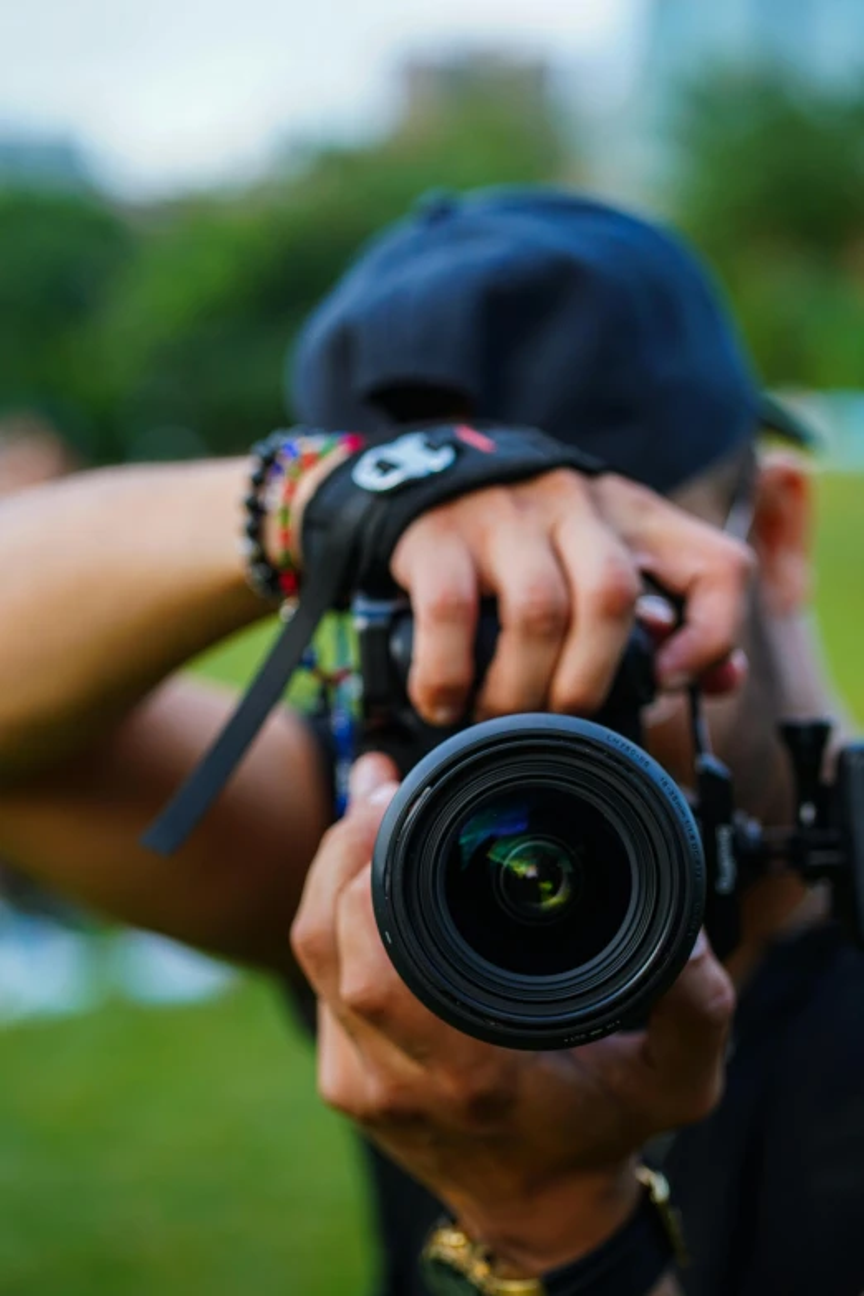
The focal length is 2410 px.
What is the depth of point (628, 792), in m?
0.660
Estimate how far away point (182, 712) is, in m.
0.960
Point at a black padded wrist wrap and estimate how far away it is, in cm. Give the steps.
Location: (363, 563)
Edges: (144, 841), (489, 427)
Span in the image = √((489 − 144)² + (841 − 427)²) = 539 px
Actual span ≈ 17.2 cm
Depth = focal length × actual span ÷ span in the image = 2410 × 17.2 ÷ 539 = 76.9 cm
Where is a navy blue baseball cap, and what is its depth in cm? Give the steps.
Location: (543, 333)
Edges: (325, 298), (811, 437)
Span in the image = √((811 − 325)² + (437 − 298)²) = 505 px
Actual span ≈ 19.0 cm
Depth = focal length × actual span ÷ span in the image = 2410 × 19.0 ÷ 505 = 90.7 cm
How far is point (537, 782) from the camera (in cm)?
66.7
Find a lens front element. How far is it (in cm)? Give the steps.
Location: (538, 881)
Edges: (472, 729), (604, 1033)
Span in the image = √((604 − 472)² + (1033 − 729)²) = 331 px
Actual span ≈ 9.1 cm
Depth = focal length × actual span ÷ span in the image = 2410 × 9.1 ÷ 331 = 66.3 cm
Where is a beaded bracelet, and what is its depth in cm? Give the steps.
Location: (280, 499)
Edges: (257, 593), (302, 434)
Span in the image = √((302 − 257)² + (593 − 434)²) = 165 px
Actual span ≈ 5.6 cm
Depth = focal length × actual span ÷ span in the image = 2410 × 5.6 ÷ 165 = 81.8 cm
